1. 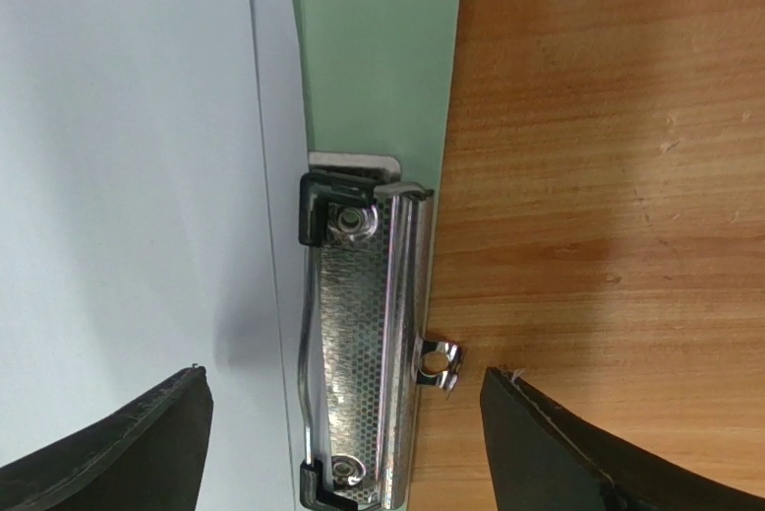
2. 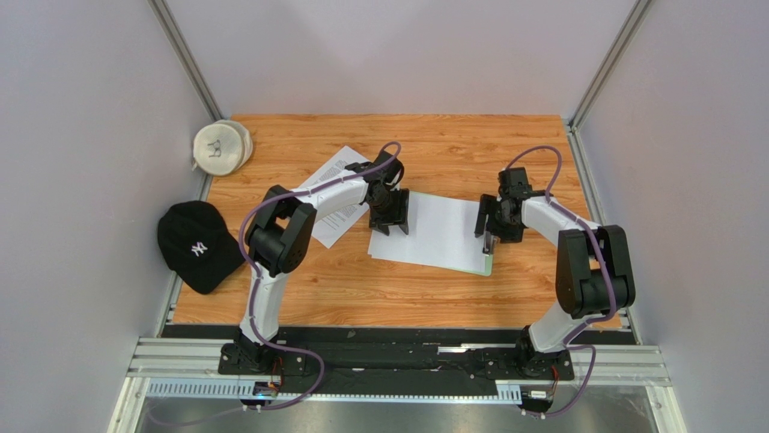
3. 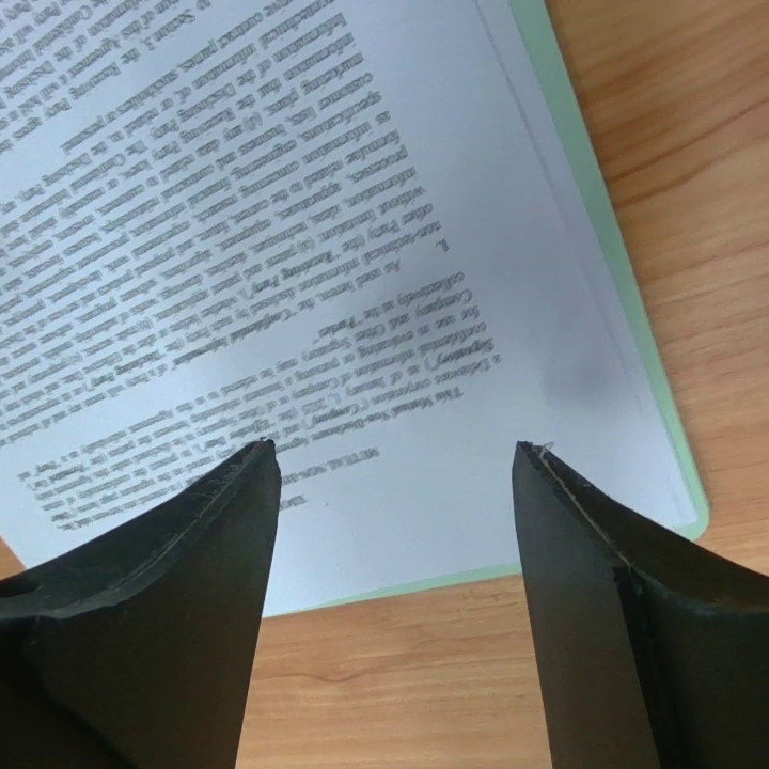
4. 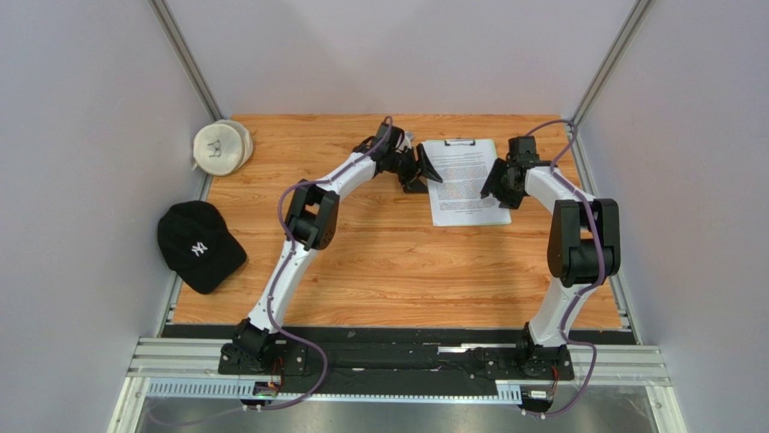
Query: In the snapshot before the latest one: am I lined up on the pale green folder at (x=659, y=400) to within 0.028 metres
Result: no
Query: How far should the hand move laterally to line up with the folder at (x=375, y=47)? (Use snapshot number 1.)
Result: Estimate: 0.006 metres to the right.
